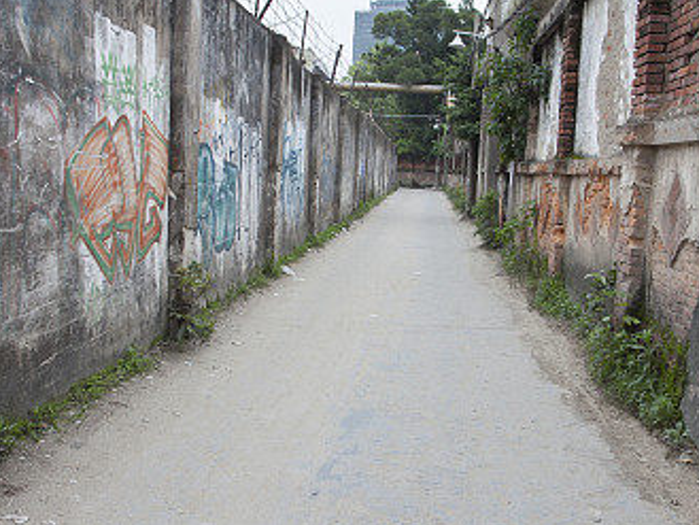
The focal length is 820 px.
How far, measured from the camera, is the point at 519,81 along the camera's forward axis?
12106 millimetres

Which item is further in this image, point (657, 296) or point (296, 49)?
point (296, 49)

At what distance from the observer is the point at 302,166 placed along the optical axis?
13383 mm

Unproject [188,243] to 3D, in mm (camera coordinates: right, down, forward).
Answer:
(-1354, -147, 6959)

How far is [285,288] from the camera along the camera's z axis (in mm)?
10034

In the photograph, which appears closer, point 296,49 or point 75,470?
point 75,470

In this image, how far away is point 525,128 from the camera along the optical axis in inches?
487

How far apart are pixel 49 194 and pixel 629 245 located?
3834 mm

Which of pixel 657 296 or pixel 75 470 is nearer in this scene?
pixel 75 470

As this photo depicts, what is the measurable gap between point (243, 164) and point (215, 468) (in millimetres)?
5451

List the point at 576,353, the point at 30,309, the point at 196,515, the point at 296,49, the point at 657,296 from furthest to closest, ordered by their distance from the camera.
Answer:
the point at 296,49, the point at 576,353, the point at 657,296, the point at 30,309, the point at 196,515

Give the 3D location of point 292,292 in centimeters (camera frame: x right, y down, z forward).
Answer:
(-67, 37, 973)

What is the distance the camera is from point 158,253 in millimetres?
6484

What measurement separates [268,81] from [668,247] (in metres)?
6.28

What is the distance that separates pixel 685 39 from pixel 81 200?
12.9 ft

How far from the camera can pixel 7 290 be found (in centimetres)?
413

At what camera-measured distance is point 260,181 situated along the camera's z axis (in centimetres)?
1015

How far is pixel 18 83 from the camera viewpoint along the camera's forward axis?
4.11 m

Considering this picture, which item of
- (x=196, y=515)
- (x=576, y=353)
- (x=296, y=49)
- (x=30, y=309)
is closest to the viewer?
(x=196, y=515)

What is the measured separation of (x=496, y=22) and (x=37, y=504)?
592 inches

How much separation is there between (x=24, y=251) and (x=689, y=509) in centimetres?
358

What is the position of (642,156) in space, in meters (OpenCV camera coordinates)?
(2.05, -0.73, 5.72)

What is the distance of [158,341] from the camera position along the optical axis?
6579 millimetres
